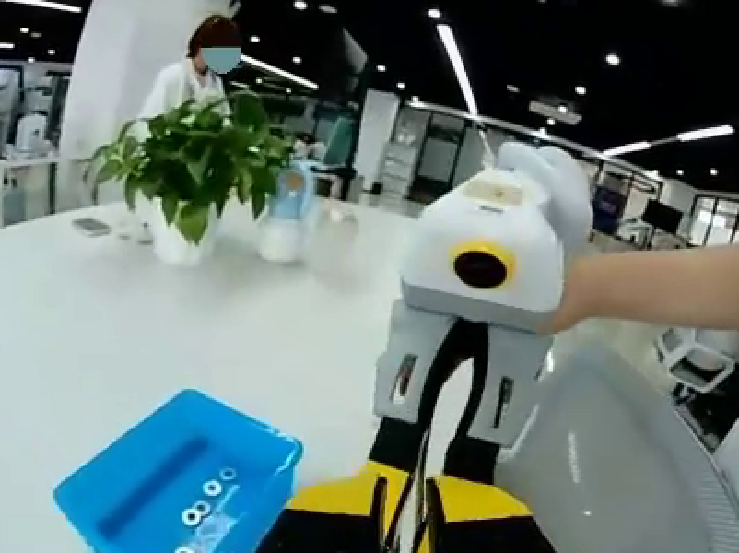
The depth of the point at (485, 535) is 6.9 cm.
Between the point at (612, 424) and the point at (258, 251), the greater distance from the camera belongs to the point at (258, 251).
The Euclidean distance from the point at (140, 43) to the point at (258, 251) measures 255.9 cm.
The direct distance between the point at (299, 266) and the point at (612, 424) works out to 68.1 cm.
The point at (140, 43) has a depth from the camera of 212.2 cm.
